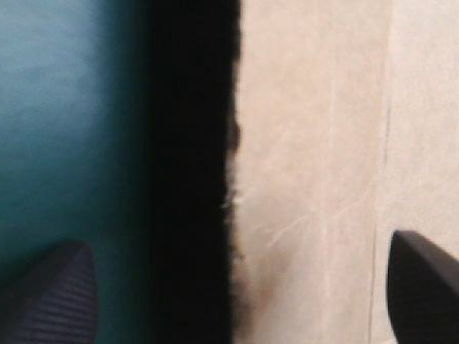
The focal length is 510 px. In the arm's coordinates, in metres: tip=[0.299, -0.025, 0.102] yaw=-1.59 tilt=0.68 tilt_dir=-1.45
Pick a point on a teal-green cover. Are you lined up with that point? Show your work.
Teal-green cover: at (26, 71)
Spot straight below the gripper: (238, 272)
Gap right in the picture ≈ -0.035 m
Gap up in the picture ≈ 0.049 m
Picture right, in the arm's axes = (cos(yaw), sin(yaw)) = (cos(-1.59), sin(-1.59)) = (-0.019, -1.000)
Picture up, in the arm's axes = (-sin(yaw), cos(yaw)) = (1.000, -0.019)
Move = gap right · picture right + gap up · picture up = -0.035 · (-0.019, -1.000) + 0.049 · (1.000, -0.019) = (0.050, 0.034) m
Target = tip + move = (0.299, -0.025) + (0.050, 0.034) = (0.349, 0.009) m
Length of the move = √(0.050² + 0.034²) = 0.060 m
Lined up (within 0.02 m)? 0.060 ≥ 0.02, so no
